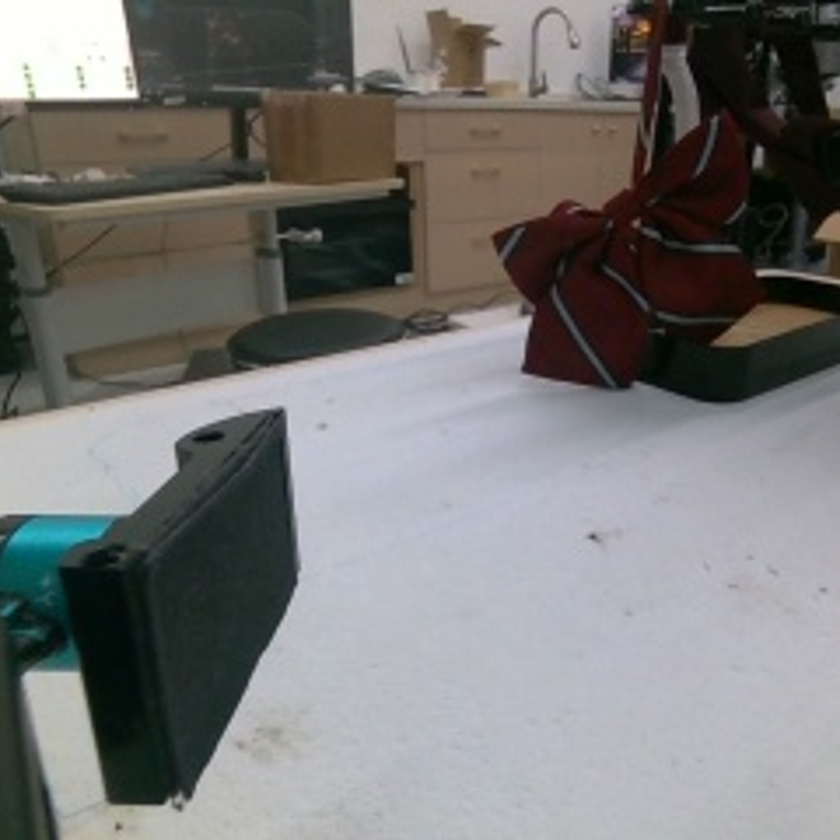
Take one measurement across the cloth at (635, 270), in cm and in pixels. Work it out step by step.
True span ≈ 12.4 cm
Endpoints: (528, 328), (741, 214)
Apparent span = √((741 - 528)² + (328 - 214)²) = 242 px
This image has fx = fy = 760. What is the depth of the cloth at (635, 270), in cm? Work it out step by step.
Distance = focal length · true span / apparent span = 760 · 12.4 / 242 = 38.9 cm
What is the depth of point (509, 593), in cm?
23.4
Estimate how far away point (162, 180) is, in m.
1.491
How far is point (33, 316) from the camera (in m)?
1.576
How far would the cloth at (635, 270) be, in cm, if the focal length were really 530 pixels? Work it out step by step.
Distance = focal length · true span / apparent span = 530 · 12.4 / 242 = 27.2 cm
